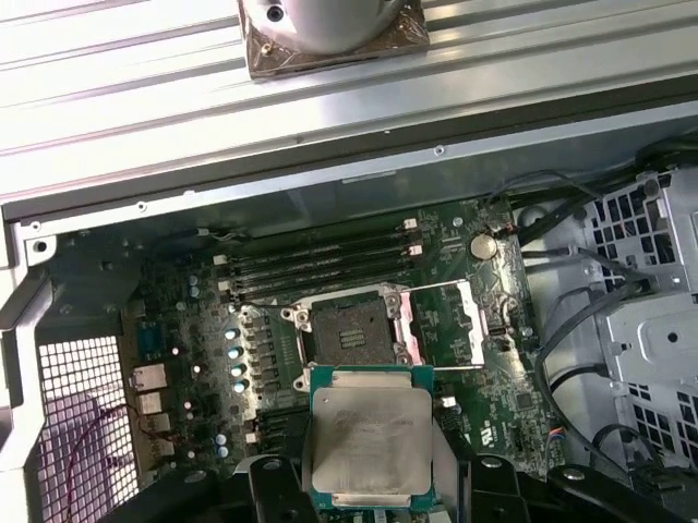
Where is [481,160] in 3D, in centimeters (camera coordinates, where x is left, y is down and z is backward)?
(-7.6, -5.9, -24.2)

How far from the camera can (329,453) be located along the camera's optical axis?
0.156 meters

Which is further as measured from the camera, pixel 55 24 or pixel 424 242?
pixel 55 24

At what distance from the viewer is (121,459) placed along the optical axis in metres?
0.282

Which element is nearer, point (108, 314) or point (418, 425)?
point (418, 425)

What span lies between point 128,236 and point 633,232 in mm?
337

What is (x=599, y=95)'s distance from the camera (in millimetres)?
196

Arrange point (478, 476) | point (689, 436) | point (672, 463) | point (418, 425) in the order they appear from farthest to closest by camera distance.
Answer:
point (672, 463) > point (689, 436) > point (418, 425) > point (478, 476)

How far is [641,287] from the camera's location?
27.9cm

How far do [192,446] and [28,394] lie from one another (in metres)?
0.146

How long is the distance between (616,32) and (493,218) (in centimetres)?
20.2

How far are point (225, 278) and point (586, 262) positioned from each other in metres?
0.289

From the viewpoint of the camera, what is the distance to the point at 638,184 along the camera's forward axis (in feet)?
0.930

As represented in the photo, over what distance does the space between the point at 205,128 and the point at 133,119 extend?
0.065m

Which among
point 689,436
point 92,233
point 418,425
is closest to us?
point 418,425

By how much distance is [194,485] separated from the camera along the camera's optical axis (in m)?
0.102

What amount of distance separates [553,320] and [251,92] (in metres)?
0.322

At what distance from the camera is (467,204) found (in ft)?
1.130

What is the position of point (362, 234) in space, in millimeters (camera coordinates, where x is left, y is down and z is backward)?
(-13, -25, -341)

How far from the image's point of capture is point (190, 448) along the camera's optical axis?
1.070 feet

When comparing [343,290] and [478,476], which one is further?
[343,290]

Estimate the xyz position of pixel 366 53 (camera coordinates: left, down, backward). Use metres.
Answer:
(-0.018, -0.182, -0.369)

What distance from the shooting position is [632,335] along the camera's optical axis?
0.832 ft
